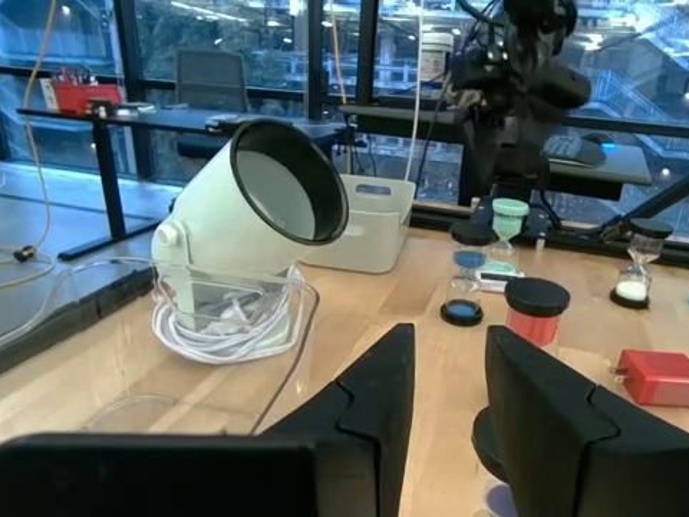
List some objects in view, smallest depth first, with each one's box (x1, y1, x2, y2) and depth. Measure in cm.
white cable: [152, 286, 304, 365]; 39.6 cm
white cylindrical bin: [152, 119, 349, 274]; 41.1 cm
white plastic bin: [303, 175, 415, 273]; 57.1 cm
red box: [52, 82, 122, 115]; 229.2 cm
black office chair: [177, 49, 248, 159]; 335.1 cm

